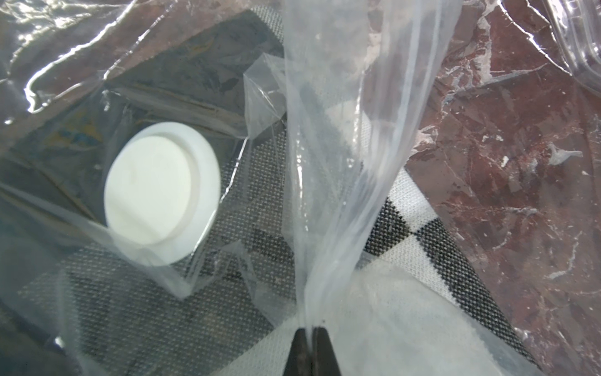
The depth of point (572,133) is 18.0 centimeters.
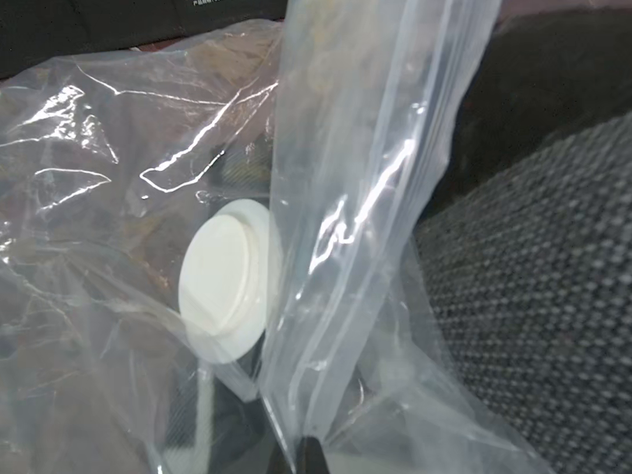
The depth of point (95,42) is 29.7 centimeters.
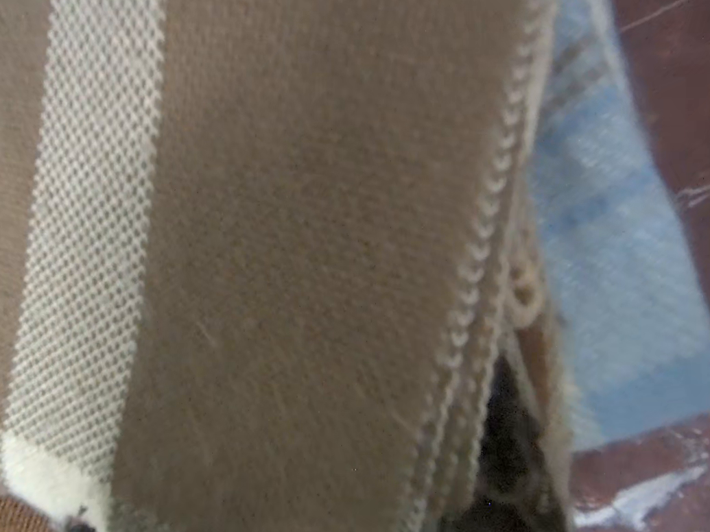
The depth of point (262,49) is 6.8 centimeters.
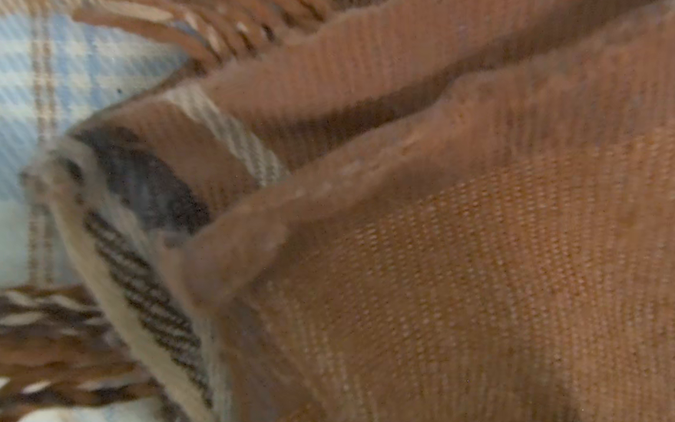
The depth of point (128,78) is 11.2 centimeters.
